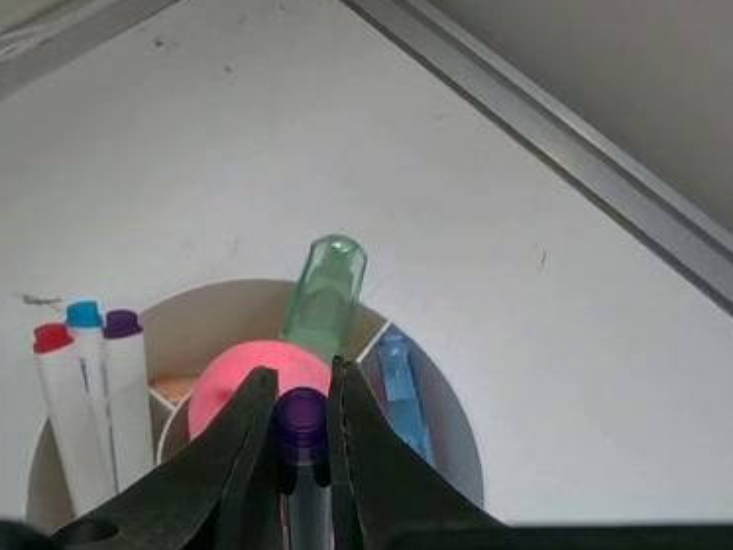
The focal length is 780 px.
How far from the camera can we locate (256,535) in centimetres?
9.9

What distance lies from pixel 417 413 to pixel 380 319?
3.6cm

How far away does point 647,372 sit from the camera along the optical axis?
1.289ft

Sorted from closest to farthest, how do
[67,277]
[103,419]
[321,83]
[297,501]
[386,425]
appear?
[386,425], [297,501], [103,419], [67,277], [321,83]

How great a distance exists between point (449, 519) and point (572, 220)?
1.226 ft

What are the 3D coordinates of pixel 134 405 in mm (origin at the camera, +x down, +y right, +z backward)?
(41, -73, -242)

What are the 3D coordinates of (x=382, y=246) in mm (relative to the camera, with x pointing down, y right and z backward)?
(-15, 8, -406)

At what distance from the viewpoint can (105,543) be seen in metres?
0.069

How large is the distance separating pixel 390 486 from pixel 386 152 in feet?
1.190

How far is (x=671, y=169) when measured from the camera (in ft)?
1.579

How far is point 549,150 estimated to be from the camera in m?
0.479

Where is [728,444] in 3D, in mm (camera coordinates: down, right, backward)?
(82, 175, -380)

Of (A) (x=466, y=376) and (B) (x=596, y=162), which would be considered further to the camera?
(B) (x=596, y=162)

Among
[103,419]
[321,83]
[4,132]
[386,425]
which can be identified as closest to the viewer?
[386,425]

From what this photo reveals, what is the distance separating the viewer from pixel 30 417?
335mm

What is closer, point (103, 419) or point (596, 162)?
point (103, 419)

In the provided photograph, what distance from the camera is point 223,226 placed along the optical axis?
398 millimetres

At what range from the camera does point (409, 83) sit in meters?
0.467

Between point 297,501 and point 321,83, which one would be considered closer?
point 297,501

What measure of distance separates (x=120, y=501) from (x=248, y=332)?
0.201 metres

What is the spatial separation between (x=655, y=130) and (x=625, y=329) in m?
0.143

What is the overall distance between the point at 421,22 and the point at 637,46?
0.463 ft

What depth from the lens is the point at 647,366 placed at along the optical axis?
39.5 centimetres
